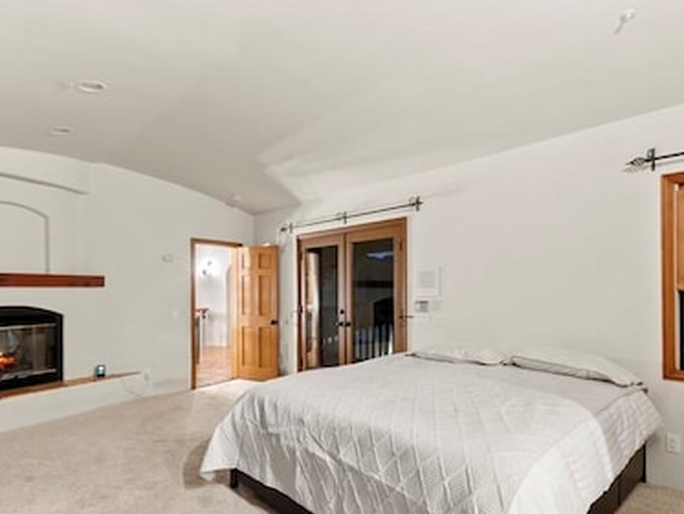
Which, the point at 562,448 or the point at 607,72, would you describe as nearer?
the point at 562,448

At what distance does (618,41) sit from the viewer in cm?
232

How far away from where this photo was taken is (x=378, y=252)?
4998mm

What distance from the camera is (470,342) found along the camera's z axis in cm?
392

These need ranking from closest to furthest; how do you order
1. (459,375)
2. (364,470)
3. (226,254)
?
1. (364,470)
2. (459,375)
3. (226,254)

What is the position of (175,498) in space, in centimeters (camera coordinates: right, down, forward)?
(-101, 149, 270)

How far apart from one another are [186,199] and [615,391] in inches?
205

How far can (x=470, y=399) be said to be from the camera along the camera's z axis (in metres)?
2.33

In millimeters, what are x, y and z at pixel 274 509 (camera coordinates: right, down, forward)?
(-389, 1479, 2543)

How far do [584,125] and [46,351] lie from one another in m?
5.54

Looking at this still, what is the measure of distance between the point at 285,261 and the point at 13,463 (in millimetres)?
3628

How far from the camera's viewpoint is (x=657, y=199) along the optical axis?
297 centimetres

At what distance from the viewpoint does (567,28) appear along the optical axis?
224 centimetres

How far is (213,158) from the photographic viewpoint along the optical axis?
4.64 m

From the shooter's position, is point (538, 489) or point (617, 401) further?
point (617, 401)

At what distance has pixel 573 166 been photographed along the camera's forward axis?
11.2 feet

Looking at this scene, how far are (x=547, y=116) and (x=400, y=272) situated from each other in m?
2.04

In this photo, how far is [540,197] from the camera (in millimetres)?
3599

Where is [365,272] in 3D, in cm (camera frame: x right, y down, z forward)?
(29, 20, 516)

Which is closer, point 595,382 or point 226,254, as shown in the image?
point 595,382

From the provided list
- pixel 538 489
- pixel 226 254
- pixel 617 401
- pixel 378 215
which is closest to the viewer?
pixel 538 489

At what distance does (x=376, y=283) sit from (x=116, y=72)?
10.2ft

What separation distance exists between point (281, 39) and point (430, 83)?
0.96 metres
